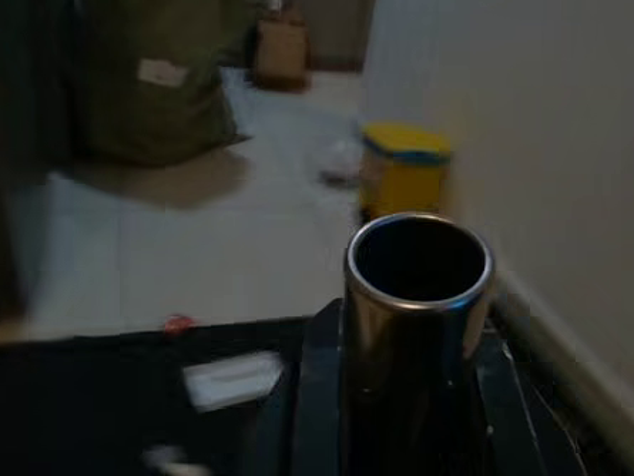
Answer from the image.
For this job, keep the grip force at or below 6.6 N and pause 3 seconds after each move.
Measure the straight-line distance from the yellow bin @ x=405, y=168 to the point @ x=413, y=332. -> Around 124.4 centimetres.
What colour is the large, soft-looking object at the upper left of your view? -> Dark green.
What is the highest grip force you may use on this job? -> The highest grip force I may use is 6.6 N.
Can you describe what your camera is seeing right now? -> A shiny, open-topped metal cylinder stands in the foreground on something dark, with a pale tiled floor, a yellow container by a wall and a large dark green bag-like object blurred behind it.
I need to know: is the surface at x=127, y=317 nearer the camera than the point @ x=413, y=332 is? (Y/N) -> N.
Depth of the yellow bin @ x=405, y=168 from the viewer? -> Around 128.8 centimetres.
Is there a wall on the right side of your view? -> Yes, there is.
